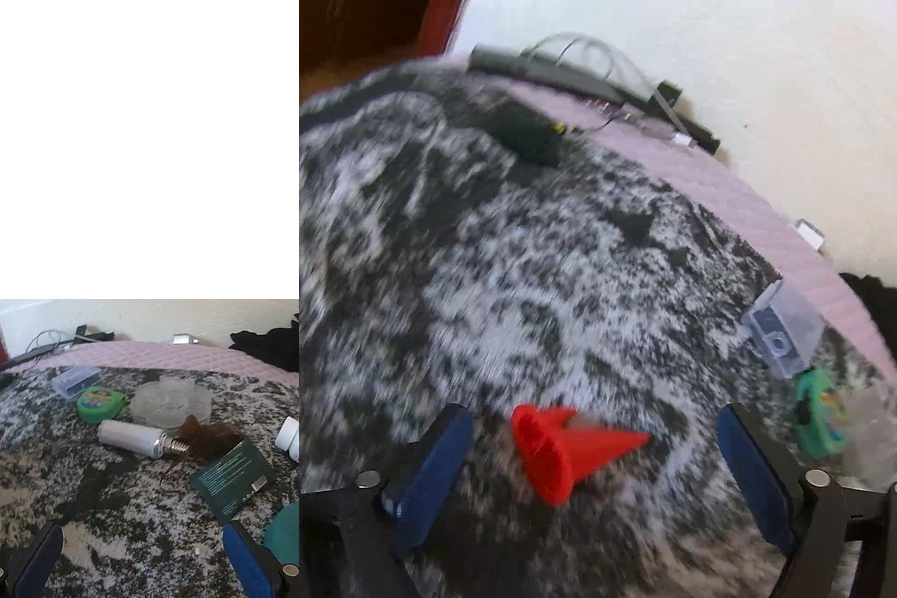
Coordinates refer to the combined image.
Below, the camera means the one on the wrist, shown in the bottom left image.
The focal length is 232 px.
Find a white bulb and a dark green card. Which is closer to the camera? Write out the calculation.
White bulb: at (137, 439), depth ~ 24.0 cm
Dark green card: at (235, 480), depth ~ 20.5 cm
Compare the depths: 20.5 < 24.0
Answer: dark green card
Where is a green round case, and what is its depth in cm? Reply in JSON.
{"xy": [98, 401], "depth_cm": 29.4}
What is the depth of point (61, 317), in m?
0.579
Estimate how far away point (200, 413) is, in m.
0.266
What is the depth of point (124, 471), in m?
0.234
